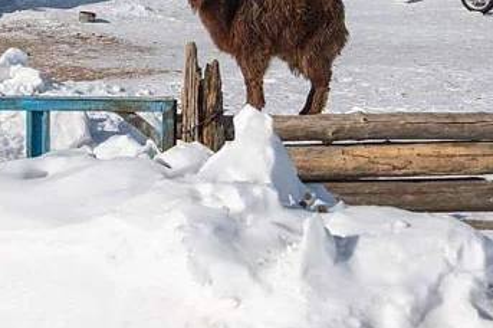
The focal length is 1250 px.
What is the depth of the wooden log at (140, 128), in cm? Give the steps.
Edges: (119, 112), (159, 143)
Physical span ≈ 23.0 cm
Apparent span = √((159 − 119)² + (143 − 112)²) = 51 px
Distance = focal length × physical span / apparent span = 1250 × 23.0 / 51 = 563.7 cm
